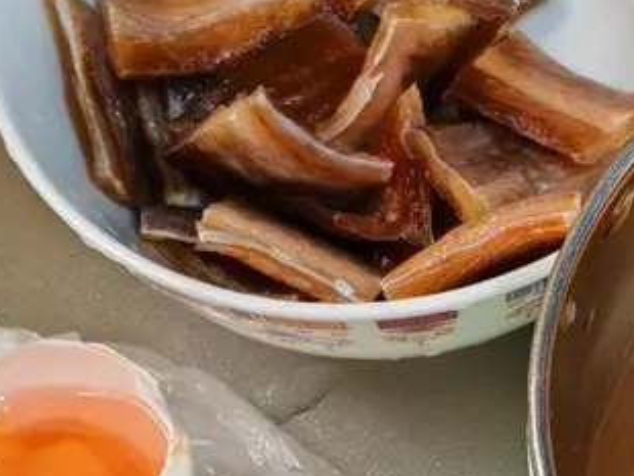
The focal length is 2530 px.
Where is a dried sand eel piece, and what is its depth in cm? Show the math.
Location: (195, 23)
Endpoints: (107, 31), (332, 9)
Size in the image = sqrt((332 - 107)^2 + (31 - 9)^2) = 226 px
Actual size: about 3.5 cm
Distance = focal length * actual size / size in the image = 2530 * 3.5 / 226 = 39.2 cm
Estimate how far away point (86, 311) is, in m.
0.395
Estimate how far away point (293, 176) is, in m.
0.379
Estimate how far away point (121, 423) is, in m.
0.356
